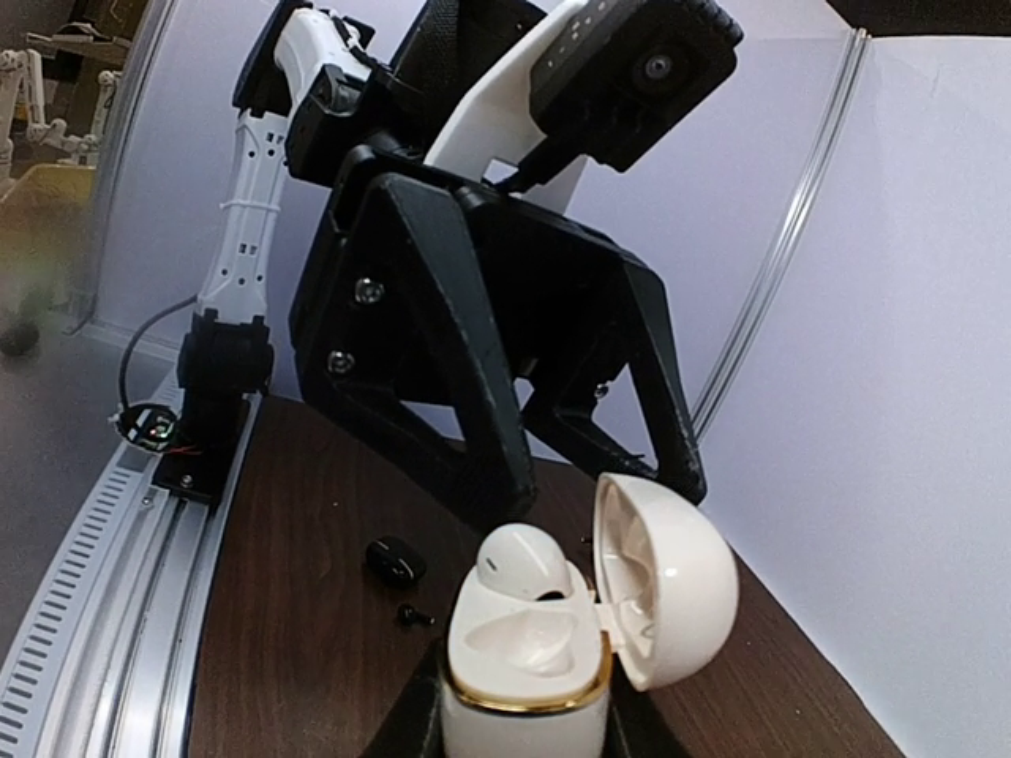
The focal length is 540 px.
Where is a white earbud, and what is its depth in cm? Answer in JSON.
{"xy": [522, 561], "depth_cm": 8.3}
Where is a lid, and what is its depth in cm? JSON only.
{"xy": [665, 567], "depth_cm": 7.0}
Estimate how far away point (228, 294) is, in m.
0.43
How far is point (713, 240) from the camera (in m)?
0.81
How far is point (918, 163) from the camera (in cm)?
61.2
